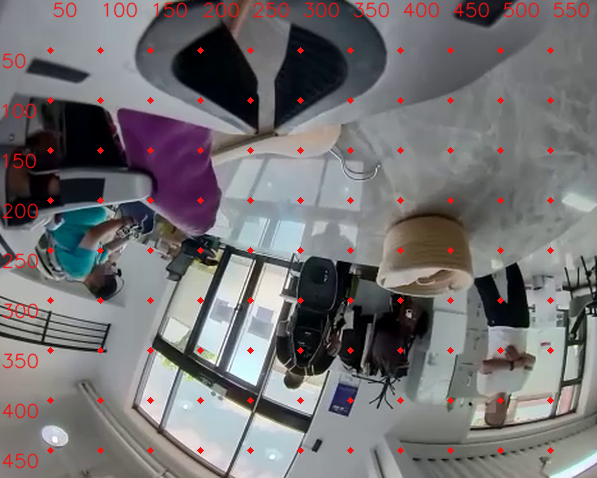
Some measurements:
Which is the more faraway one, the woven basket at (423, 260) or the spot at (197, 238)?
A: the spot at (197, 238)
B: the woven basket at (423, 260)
A: the spot at (197, 238)
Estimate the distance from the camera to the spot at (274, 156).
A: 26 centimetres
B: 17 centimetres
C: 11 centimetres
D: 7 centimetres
A: 26 centimetres
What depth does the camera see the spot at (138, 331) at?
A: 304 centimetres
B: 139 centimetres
A: 304 centimetres
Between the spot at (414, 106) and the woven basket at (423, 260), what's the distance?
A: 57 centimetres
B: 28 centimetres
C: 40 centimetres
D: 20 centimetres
D: 20 centimetres
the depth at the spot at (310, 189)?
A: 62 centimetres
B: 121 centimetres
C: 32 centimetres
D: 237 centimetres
C: 32 centimetres
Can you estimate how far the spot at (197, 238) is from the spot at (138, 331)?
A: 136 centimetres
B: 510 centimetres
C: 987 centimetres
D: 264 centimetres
D: 264 centimetres
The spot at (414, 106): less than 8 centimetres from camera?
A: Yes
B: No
B: No
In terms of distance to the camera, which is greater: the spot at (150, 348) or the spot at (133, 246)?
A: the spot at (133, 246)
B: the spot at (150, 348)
A: the spot at (133, 246)
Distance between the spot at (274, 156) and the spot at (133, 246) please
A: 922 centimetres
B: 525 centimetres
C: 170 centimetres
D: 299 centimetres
B: 525 centimetres
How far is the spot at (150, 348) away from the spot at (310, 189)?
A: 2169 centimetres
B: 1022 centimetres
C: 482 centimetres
C: 482 centimetres
